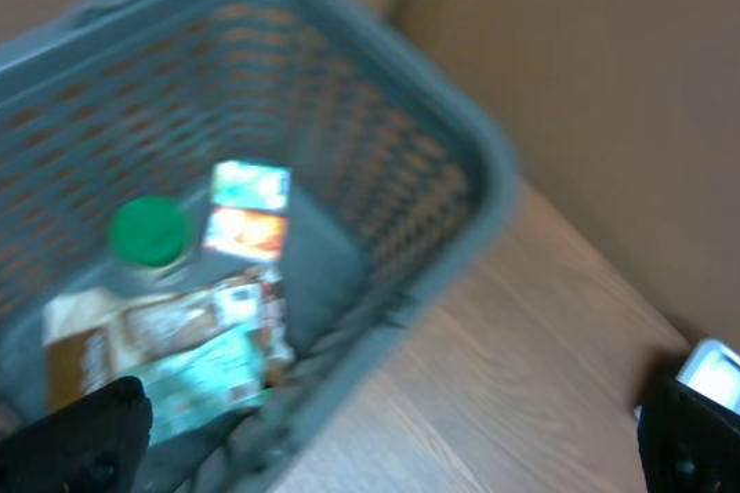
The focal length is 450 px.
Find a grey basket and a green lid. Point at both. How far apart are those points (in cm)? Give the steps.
Grey basket: at (84, 119), depth: about 34.0 cm
Green lid: at (149, 229), depth: about 41.4 cm
Offset in the image plane: about 8.3 cm
Depth offset = 41.4 - 34.0 = 7.4 cm
Total distance = sqrt(offset in the image plane^2 + depth offset^2) = sqrt(8.3^2 + 7.4^2) = 11.1 cm
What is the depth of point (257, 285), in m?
0.48
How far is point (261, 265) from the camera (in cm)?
50.3
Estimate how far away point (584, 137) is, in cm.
62.3
